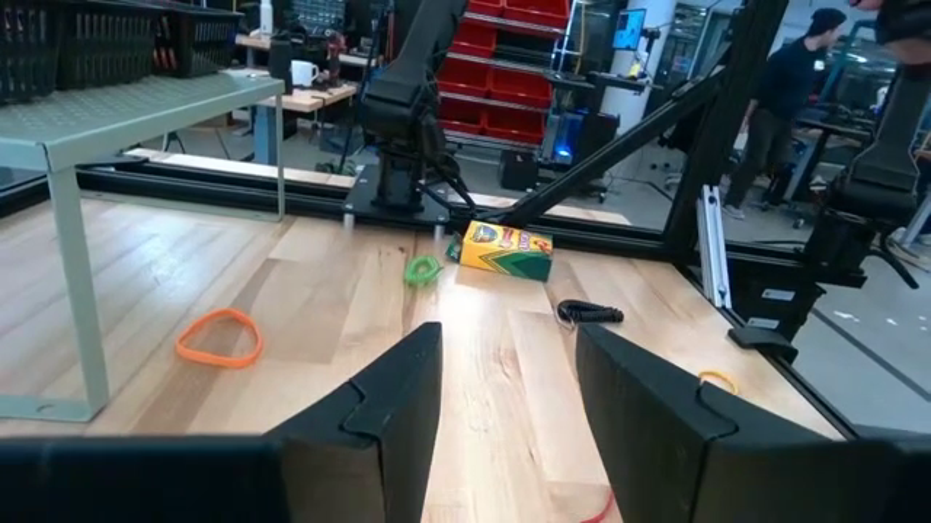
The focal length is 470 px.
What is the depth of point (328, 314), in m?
0.384
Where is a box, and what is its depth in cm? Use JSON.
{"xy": [509, 252], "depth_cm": 49.9}
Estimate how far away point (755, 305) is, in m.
0.629
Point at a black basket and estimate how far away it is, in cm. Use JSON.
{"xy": [24, 86], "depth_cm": 24.4}
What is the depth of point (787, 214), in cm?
374.4
